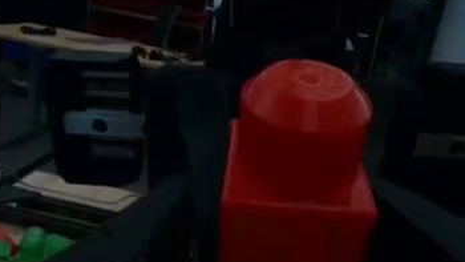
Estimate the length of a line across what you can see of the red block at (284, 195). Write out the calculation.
Physical size ≈ 2.9 cm
Edge pixels: (223, 193), (372, 198)
Size in the image = √((372 − 223)² + (198 − 193)²) = 149 px
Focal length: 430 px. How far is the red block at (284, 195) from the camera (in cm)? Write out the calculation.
Depth = focal length × physical size ÷ size in the image = 430 × 2.9 ÷ 149 = 8.4 cm
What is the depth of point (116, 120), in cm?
16.4
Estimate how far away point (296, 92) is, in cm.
7.7
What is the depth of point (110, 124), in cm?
17.0
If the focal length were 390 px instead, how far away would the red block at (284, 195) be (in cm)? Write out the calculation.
Depth = focal length × physical size ÷ size in the image = 390 × 2.9 ÷ 149 = 7.6 cm
